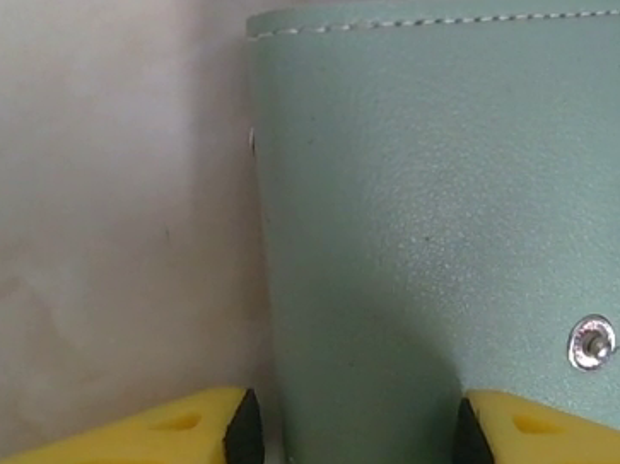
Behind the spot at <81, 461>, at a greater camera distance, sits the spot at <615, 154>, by 0.024 metres.
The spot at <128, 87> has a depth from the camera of 0.087 metres.
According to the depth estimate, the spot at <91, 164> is 0.087 metres from the camera.
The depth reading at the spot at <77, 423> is 0.091 metres.
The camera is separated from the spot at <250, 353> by 0.098 metres.
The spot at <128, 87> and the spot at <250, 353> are 0.041 metres apart.
